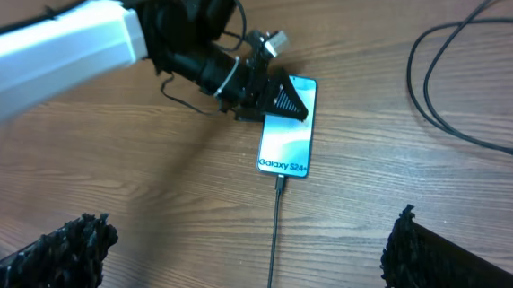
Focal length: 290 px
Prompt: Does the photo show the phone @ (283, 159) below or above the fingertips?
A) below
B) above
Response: B

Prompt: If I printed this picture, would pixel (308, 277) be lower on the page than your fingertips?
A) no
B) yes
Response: B

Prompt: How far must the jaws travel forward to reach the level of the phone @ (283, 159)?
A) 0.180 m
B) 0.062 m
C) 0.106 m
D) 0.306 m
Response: D

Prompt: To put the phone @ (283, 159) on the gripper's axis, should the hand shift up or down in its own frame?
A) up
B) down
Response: B

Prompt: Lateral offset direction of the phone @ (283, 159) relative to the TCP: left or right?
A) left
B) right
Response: B

